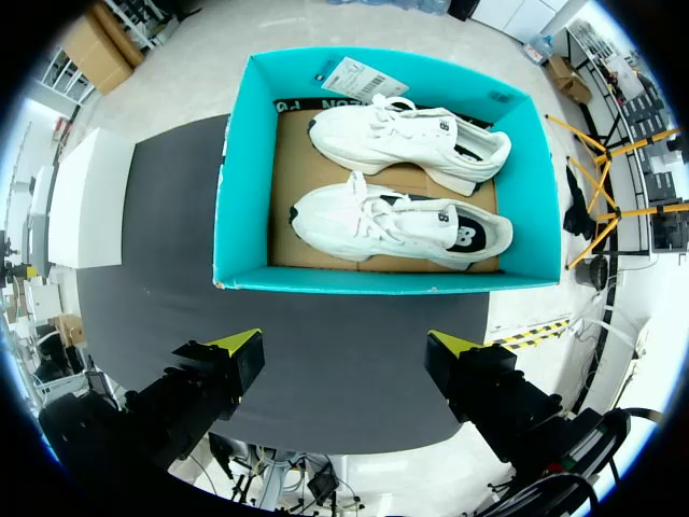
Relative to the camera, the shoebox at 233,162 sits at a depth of 21 cm.
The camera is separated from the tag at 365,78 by 25 cm.
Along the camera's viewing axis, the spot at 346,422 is 35 cm out.
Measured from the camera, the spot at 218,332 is 35 cm away.
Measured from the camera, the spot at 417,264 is 34 cm away.
